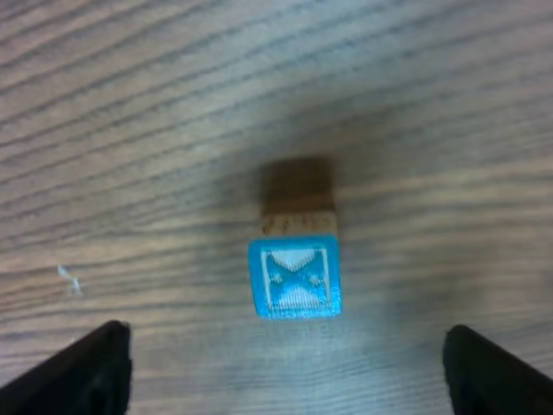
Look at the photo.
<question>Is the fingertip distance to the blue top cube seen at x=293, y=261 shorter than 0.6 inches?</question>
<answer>No</answer>
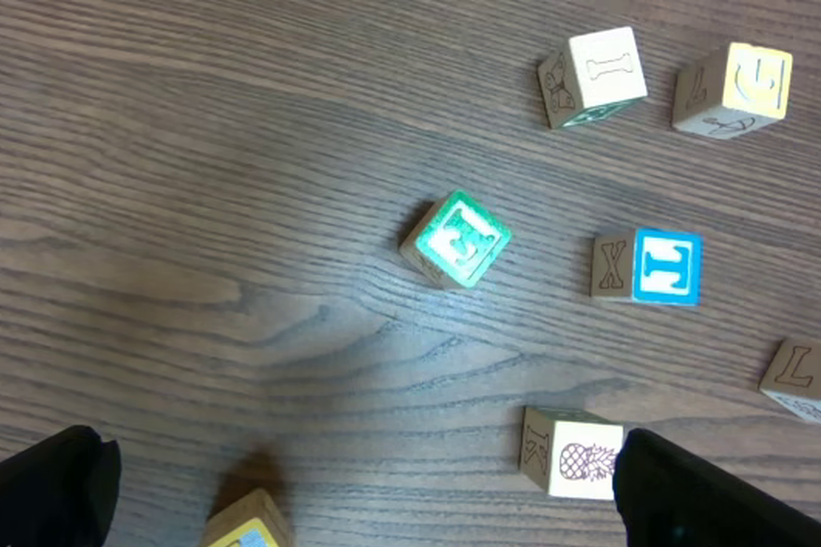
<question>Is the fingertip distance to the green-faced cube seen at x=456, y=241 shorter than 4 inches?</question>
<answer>No</answer>
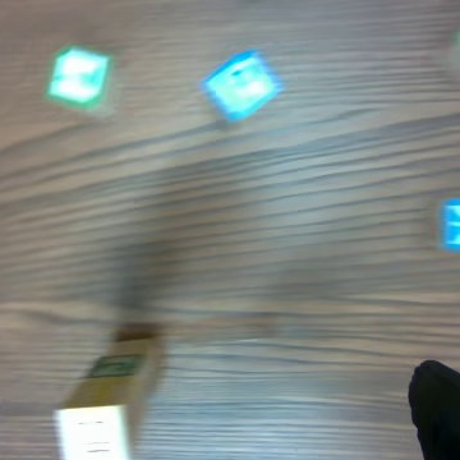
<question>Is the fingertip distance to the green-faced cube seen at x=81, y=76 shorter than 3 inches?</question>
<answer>No</answer>
